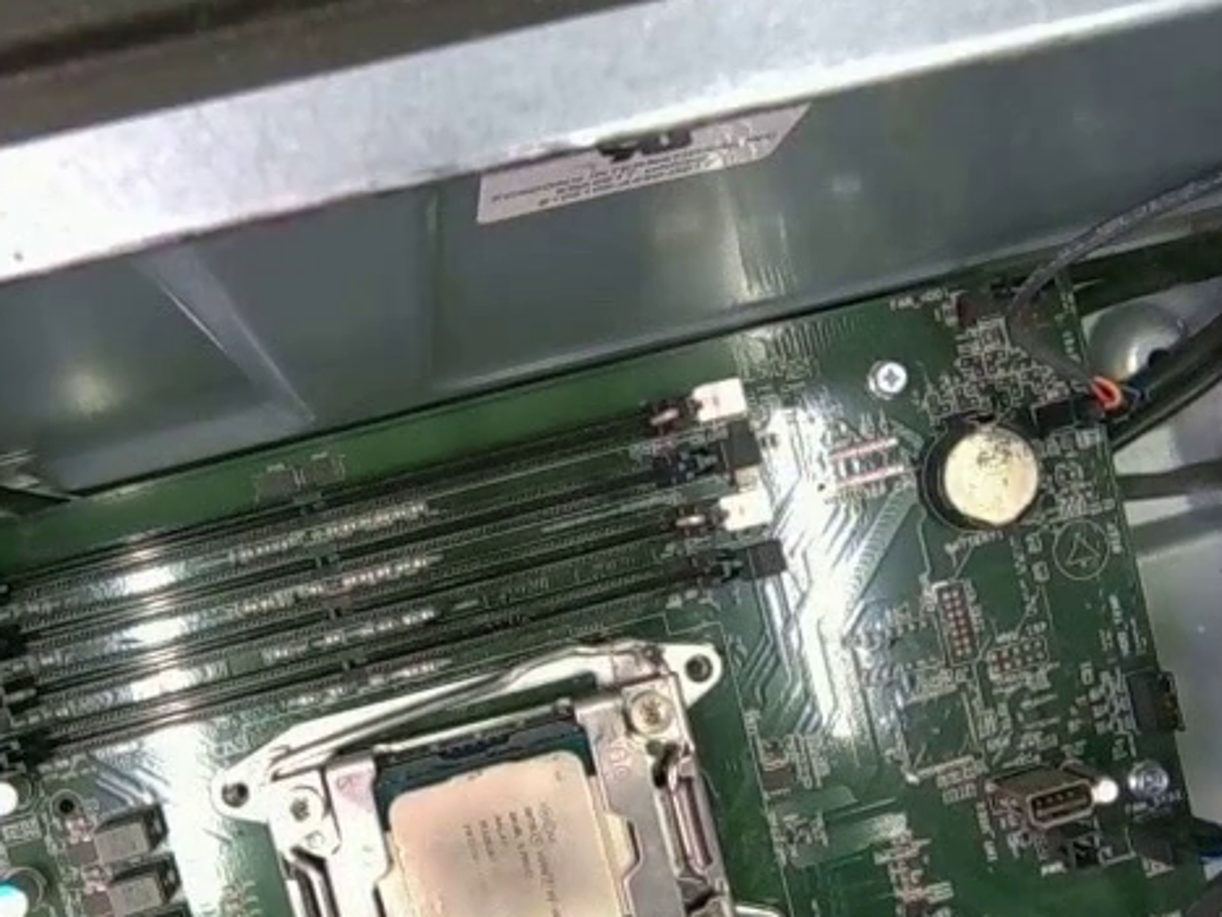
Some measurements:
Measured across, the coin battery comes to 2.4 centimeters.
Going straight from the cpu seen at (502, 866) to the coin battery seen at (980, 479) covers 12.2 centimeters.
The distance between the lens and the coin battery is 20.7 centimeters.
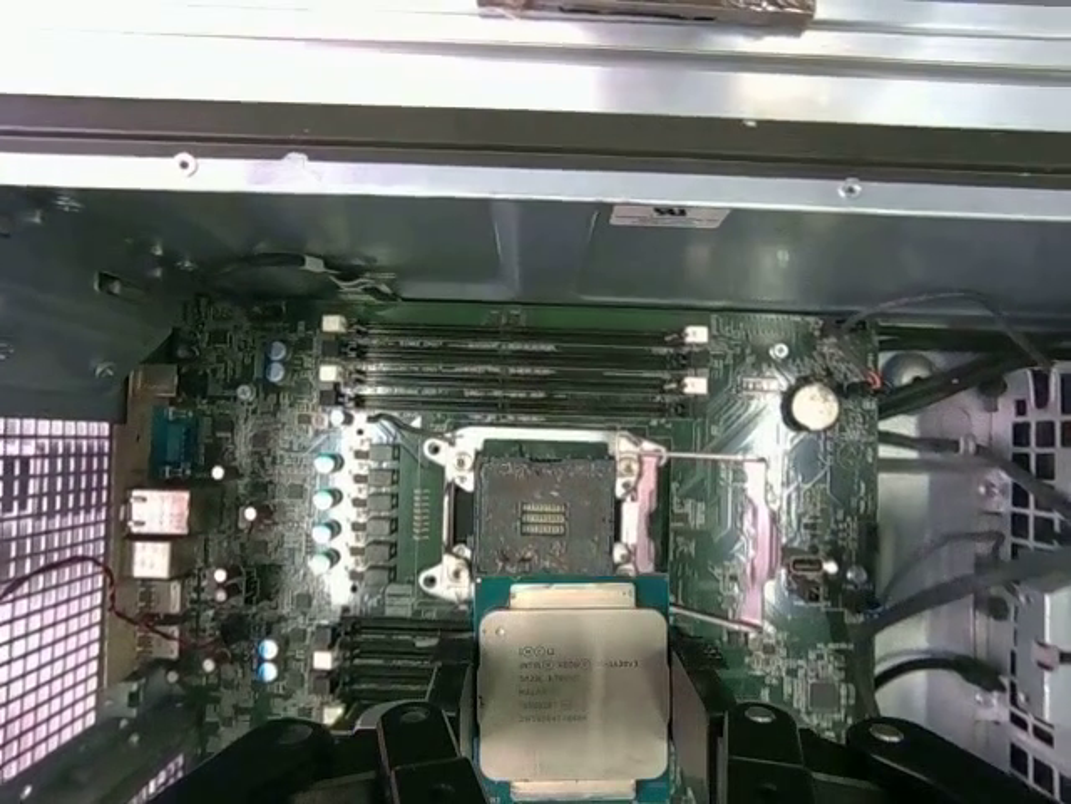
Going straight from the socket seen at (546, 511) to the load plate seen at (762, 545) covers 9.3 centimeters.
The distance between the lens and the socket is 28.0 centimeters.
